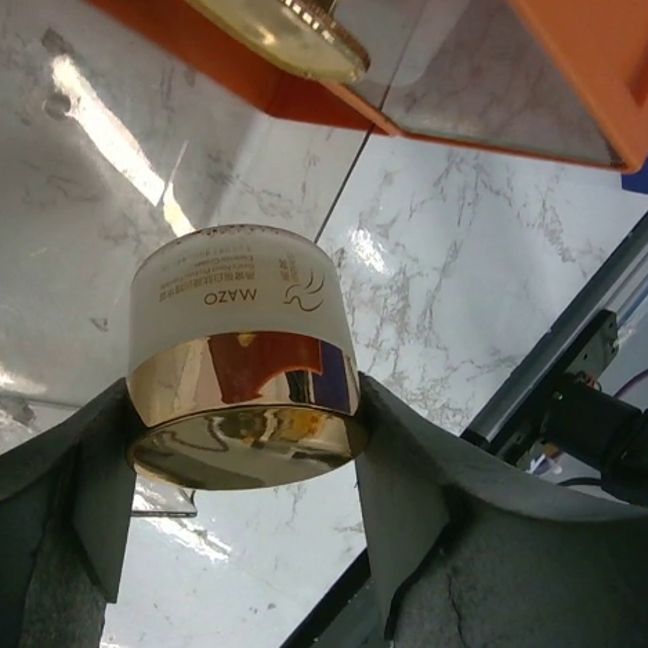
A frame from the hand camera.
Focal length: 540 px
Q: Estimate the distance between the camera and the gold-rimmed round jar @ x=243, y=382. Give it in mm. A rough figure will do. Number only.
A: 105
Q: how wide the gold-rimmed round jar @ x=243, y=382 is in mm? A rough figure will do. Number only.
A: 50
